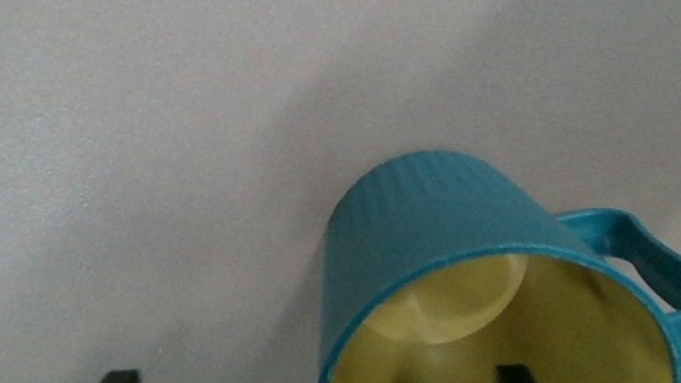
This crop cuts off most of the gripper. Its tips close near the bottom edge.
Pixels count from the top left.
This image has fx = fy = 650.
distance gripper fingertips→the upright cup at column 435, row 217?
5.1 centimetres
